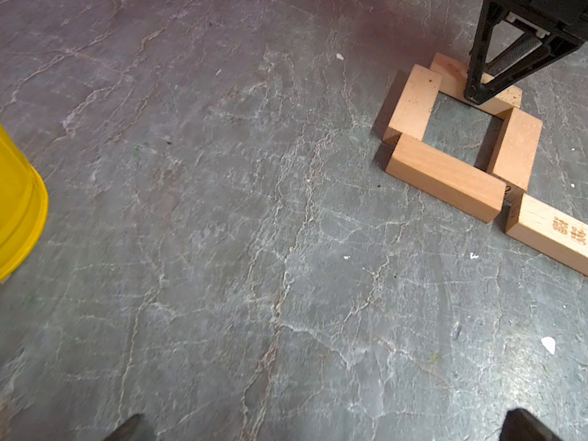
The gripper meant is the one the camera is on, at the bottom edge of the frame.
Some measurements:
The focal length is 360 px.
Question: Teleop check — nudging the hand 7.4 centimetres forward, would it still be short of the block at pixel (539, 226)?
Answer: Yes.

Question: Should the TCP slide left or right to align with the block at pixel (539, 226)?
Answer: right

